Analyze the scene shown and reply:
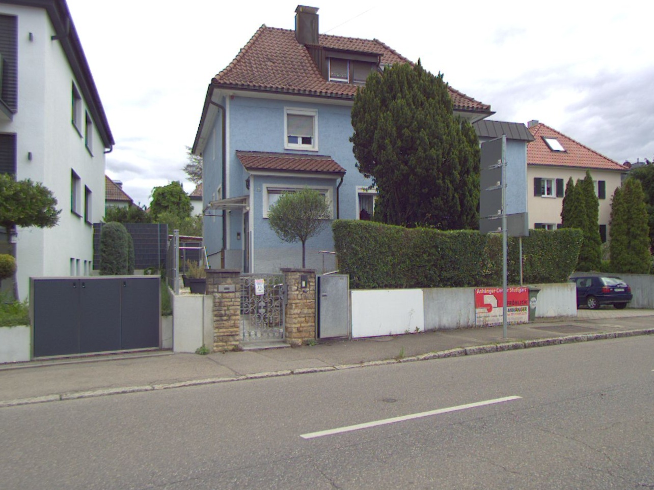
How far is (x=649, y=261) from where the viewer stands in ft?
79.8

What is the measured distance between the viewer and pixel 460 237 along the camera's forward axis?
12.1 metres

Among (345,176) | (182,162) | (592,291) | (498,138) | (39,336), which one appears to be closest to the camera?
(39,336)

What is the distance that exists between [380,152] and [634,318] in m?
8.19

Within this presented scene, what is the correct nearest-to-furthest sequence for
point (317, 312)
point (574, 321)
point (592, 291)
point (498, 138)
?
point (317, 312), point (498, 138), point (574, 321), point (592, 291)

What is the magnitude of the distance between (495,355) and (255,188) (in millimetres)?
10048

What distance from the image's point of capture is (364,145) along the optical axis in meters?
14.5

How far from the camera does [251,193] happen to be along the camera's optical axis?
53.9ft

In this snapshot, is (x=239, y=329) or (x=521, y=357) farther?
(x=239, y=329)

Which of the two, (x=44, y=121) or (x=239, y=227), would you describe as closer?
(x=44, y=121)

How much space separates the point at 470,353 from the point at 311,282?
317 cm

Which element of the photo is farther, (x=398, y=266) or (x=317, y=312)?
(x=398, y=266)

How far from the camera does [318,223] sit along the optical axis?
56.2ft

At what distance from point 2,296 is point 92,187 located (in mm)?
11270

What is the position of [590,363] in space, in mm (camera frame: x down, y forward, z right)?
(1722, 7701, 3953)

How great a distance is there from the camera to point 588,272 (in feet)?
72.4

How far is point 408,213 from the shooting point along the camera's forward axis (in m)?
14.8

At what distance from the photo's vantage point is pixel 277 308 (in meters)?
11.8

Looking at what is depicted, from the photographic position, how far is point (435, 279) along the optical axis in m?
12.1

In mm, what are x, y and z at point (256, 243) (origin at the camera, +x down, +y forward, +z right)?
(-34, 16414, -2329)

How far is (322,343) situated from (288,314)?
878 millimetres

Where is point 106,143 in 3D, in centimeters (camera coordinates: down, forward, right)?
(-483, 2437, -1090)

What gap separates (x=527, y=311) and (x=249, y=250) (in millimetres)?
8516
